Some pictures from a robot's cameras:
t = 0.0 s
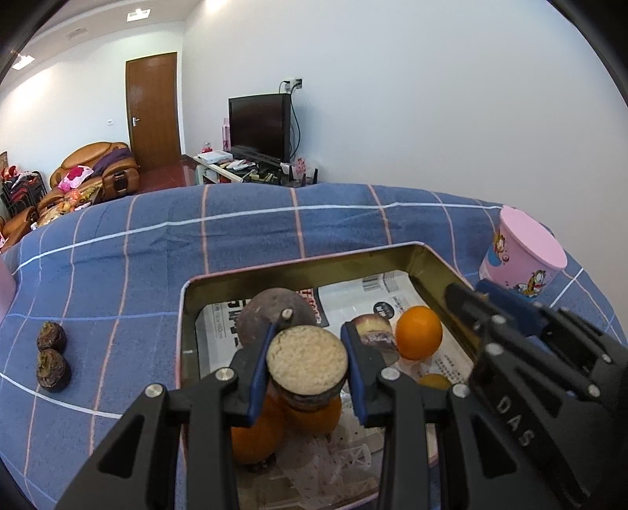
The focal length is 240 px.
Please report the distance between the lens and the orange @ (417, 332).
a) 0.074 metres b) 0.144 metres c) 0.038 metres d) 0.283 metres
b)
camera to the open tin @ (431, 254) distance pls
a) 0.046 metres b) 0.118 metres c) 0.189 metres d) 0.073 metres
c)
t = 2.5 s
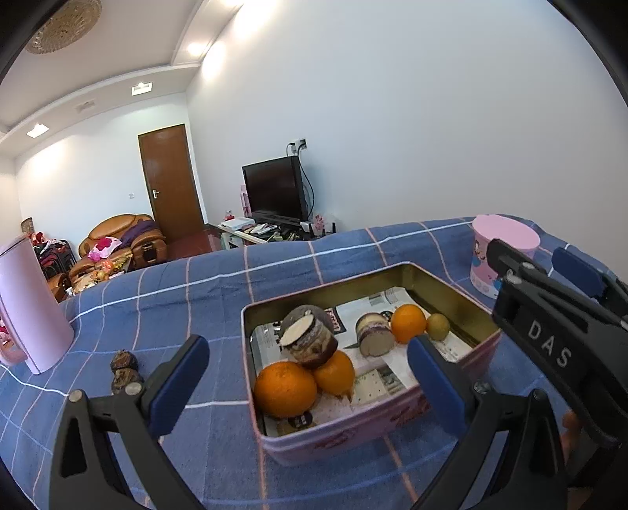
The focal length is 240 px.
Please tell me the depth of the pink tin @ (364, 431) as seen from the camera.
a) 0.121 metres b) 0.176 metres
a)
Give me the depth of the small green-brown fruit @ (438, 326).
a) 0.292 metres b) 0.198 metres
b)
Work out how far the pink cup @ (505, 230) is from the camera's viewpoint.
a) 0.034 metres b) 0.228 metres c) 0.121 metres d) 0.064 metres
b)
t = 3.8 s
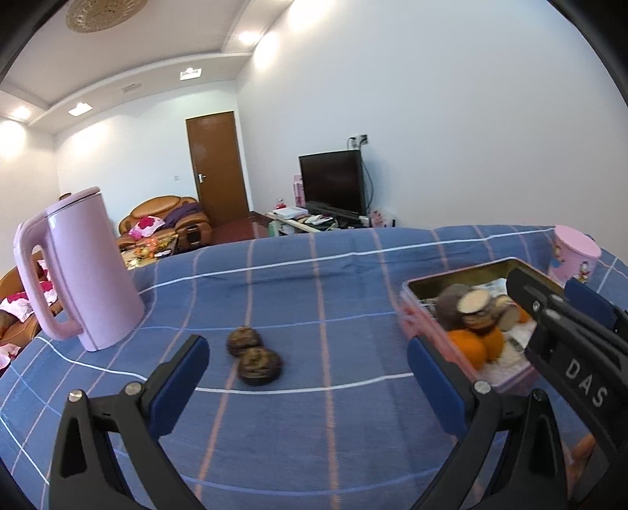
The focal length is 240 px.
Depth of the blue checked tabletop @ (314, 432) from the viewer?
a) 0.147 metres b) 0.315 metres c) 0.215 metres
a)
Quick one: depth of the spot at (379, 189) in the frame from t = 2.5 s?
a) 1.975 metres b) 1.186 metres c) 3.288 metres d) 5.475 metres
b)
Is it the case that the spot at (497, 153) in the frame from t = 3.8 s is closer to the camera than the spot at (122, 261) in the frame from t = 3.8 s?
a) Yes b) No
b)
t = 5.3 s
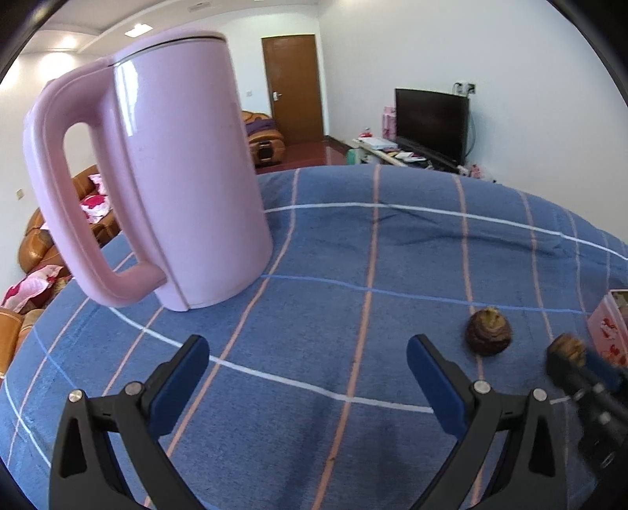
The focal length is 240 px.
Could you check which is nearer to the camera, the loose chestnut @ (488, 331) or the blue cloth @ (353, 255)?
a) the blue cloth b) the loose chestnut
b)
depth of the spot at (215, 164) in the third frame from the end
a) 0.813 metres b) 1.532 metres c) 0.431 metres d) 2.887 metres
d)
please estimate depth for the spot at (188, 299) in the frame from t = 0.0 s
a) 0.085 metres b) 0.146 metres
b)
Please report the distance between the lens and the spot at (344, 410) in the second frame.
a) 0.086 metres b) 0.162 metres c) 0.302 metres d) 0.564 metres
b)
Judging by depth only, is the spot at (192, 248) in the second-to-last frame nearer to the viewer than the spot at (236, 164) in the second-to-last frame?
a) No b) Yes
b)
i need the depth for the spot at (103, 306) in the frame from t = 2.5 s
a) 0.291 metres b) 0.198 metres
a)
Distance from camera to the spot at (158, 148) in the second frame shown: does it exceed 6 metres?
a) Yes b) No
b)
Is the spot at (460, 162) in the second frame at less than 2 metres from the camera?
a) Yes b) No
a)
